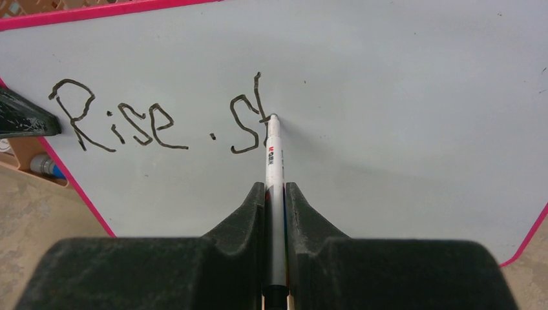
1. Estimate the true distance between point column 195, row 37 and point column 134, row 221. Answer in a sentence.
The estimated distance from point column 134, row 221 to point column 195, row 37 is 7.2 in.
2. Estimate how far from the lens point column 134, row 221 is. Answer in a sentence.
The range from the camera to point column 134, row 221 is 10.3 in.
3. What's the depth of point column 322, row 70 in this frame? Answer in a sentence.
The camera is separated from point column 322, row 70 by 7.0 in.
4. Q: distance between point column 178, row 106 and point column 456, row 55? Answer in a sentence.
The Euclidean distance from point column 178, row 106 to point column 456, row 55 measures 7.2 in.
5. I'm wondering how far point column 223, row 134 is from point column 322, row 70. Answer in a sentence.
The straight-line distance between point column 322, row 70 and point column 223, row 134 is 3.3 in.
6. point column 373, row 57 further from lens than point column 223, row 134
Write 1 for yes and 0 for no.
0
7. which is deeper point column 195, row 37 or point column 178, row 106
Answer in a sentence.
Between point column 195, row 37 and point column 178, row 106, the object deeper in the scene is point column 178, row 106.
